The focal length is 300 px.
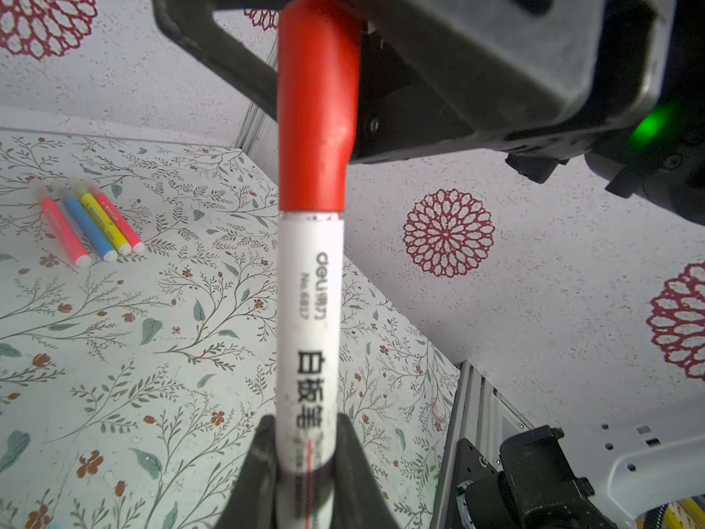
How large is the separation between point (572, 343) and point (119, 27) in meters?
0.904

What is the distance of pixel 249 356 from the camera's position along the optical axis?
351mm

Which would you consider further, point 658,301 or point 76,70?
point 658,301

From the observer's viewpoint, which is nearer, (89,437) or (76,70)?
(89,437)

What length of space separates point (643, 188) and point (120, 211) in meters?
0.504

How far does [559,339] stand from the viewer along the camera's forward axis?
60.5 centimetres

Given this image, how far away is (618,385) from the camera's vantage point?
585 millimetres

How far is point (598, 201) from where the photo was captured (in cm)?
53.4

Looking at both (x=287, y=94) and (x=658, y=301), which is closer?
(x=287, y=94)

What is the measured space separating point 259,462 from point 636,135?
0.207 meters

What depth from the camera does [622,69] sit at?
0.251 feet

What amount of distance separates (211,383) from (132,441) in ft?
0.276

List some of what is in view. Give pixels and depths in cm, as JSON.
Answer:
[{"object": "red pen cap", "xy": [317, 115], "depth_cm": 5.9}, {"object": "white pen", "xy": [307, 321], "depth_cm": 6.4}]

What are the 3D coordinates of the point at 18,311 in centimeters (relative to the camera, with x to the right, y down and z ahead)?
(-30.3, 4.1, 22.5)

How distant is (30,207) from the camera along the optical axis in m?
0.291

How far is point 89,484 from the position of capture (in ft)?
0.635

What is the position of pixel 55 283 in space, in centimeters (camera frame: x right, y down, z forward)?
(-30.3, 1.8, 25.9)

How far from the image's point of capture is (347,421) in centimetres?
8.4
